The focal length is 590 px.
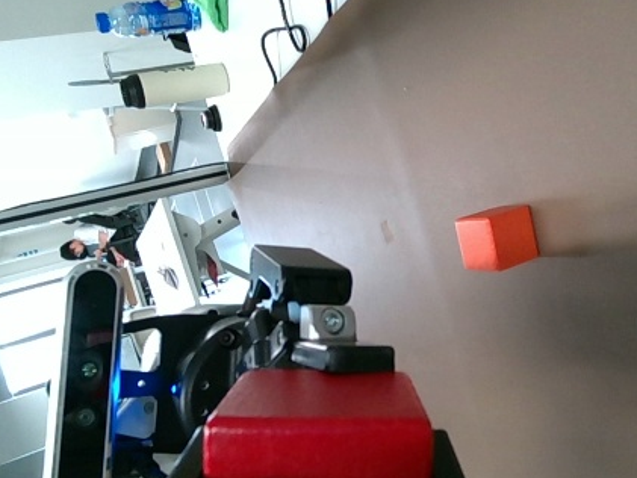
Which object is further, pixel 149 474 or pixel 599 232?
pixel 599 232

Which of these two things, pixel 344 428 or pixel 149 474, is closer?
pixel 344 428

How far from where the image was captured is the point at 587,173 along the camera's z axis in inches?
17.65

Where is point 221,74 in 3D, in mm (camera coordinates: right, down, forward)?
(-201, -344, 1251)

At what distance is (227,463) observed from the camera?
0.134 metres

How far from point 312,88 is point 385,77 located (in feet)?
0.710

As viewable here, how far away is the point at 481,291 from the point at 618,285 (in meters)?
0.181

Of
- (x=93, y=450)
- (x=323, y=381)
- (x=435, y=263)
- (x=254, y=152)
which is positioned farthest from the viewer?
(x=254, y=152)

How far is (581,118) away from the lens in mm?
440

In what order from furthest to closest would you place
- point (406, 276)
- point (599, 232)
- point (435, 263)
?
point (406, 276) > point (435, 263) > point (599, 232)

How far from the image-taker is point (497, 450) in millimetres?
666

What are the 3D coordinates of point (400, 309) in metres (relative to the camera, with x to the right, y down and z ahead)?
(0.113, 0.097, 0.803)

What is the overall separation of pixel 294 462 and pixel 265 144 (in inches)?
40.73

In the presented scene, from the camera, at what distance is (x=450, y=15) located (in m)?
0.553

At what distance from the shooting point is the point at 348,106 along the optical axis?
78.9cm

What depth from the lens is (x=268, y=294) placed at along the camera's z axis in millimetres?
262

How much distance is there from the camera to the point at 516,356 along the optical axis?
23.16 inches

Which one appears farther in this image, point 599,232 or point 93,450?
point 599,232

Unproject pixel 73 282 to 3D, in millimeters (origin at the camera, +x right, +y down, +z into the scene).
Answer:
(-105, 19, 259)

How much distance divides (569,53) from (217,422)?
413 millimetres

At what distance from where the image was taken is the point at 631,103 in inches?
15.63

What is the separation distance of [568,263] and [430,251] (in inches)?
8.58

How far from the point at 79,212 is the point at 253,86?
0.537 metres
